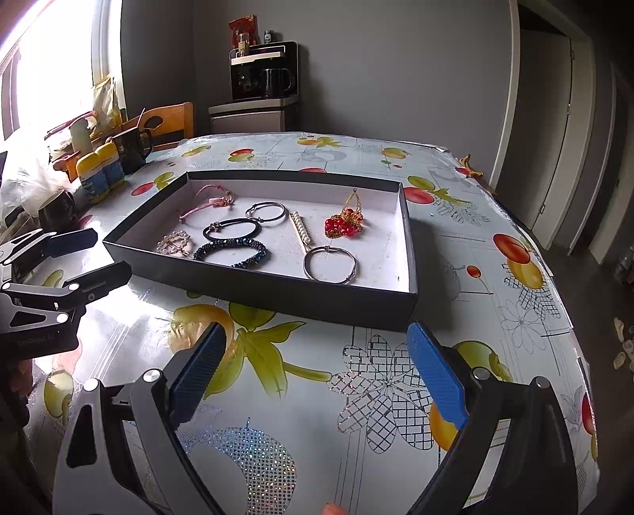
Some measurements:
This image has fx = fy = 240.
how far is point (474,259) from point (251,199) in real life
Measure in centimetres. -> 27.7 centimetres.
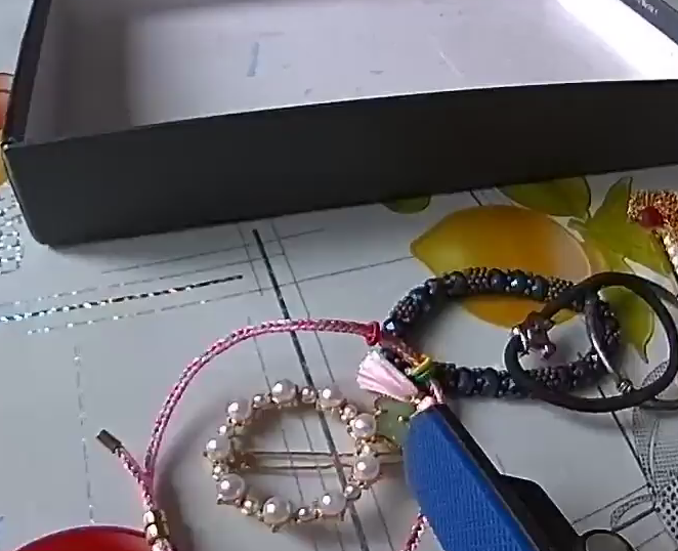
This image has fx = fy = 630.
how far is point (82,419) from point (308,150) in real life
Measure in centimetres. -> 9.8 centimetres.
